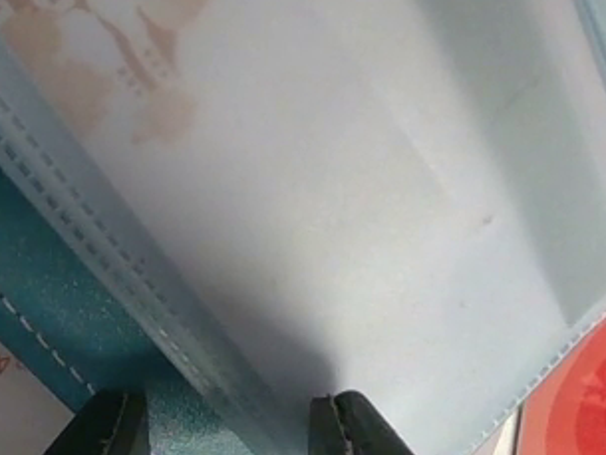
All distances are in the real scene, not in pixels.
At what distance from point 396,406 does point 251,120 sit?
0.139 feet

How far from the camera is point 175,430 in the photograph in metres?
0.096

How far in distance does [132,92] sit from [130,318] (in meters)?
0.024

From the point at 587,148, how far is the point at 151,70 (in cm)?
5.6

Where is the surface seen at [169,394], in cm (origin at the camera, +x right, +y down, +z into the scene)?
(-1.4, 1.8, 9.3)

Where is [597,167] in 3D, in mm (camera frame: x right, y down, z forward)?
(35, -8, 108)

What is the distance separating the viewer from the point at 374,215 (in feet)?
0.307

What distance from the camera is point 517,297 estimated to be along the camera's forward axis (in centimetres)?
11.0

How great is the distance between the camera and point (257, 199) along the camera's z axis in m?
0.086

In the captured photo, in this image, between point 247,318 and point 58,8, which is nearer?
point 58,8

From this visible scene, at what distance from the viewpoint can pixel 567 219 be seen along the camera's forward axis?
109mm

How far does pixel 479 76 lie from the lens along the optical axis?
0.094 metres

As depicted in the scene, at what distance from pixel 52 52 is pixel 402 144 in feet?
0.126

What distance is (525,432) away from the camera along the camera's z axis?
141 millimetres

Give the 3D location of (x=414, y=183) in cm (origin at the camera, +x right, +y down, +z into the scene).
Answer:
(1.2, -0.5, 9.5)

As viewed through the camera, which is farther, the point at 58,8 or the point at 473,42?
the point at 473,42

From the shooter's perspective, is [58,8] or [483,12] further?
[483,12]

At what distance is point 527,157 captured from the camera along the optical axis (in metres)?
0.102

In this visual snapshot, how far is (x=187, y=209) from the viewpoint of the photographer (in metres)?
0.083
